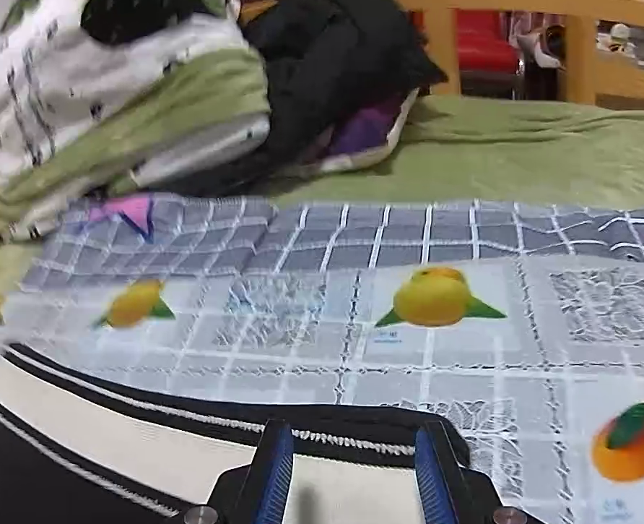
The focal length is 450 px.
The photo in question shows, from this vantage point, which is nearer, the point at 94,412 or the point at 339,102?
the point at 94,412

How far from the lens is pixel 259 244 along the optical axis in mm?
436

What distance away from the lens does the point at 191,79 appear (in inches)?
19.41

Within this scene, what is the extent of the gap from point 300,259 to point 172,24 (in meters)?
0.356

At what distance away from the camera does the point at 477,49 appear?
55.24 inches

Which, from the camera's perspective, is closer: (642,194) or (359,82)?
(642,194)

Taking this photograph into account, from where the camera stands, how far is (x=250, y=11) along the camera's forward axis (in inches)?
30.77

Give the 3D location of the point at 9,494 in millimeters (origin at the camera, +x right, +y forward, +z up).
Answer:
(-149, 148, -100)

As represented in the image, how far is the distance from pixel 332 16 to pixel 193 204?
33.8 centimetres

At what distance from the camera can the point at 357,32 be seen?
54.9 centimetres

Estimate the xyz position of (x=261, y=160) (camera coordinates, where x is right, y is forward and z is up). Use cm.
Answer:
(-7.4, 53.1, 12.5)

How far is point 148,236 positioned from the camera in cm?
50.1

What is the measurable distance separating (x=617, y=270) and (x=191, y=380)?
12.84 inches

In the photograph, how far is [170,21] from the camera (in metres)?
0.480

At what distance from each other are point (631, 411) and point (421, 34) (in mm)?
534

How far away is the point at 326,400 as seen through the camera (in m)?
0.248

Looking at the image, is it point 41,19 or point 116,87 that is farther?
point 41,19
